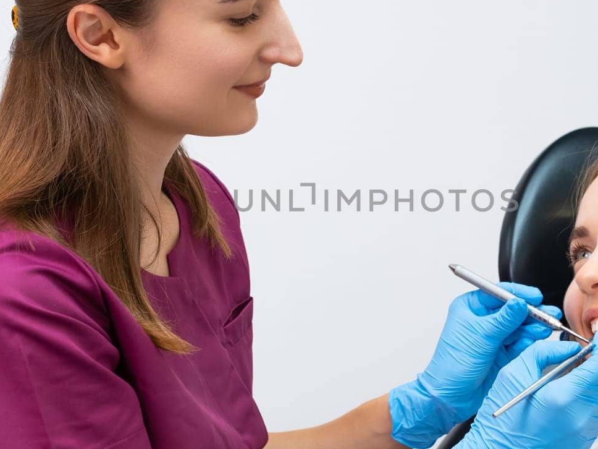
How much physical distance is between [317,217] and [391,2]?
0.57 m

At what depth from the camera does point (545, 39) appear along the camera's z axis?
217 cm

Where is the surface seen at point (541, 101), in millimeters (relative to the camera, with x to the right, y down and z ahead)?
(606, -308, 2177)

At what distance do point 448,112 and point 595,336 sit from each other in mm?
1181

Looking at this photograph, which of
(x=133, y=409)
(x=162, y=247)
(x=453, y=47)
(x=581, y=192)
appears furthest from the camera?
(x=453, y=47)

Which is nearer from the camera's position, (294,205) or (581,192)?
(581,192)

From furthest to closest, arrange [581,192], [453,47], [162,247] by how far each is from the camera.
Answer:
[453,47], [581,192], [162,247]

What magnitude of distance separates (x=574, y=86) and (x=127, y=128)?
1.42m

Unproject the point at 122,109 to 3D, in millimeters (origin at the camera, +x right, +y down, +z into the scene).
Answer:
(-211, -138, 1080)

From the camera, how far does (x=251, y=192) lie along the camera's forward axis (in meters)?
2.28

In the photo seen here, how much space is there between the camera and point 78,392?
930mm

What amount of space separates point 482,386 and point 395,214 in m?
0.91

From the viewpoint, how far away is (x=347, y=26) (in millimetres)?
2224

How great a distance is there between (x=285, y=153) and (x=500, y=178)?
0.55 metres

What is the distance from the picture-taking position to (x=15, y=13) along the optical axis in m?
1.11

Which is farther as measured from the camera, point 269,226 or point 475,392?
point 269,226

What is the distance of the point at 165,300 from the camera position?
1.16 m

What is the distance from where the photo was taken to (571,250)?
134 centimetres

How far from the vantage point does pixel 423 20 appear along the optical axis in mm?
2196

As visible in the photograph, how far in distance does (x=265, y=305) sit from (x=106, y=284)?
129 cm

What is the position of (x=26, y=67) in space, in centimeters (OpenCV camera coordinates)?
(-32, -19, 108)

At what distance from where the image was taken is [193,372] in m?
1.14
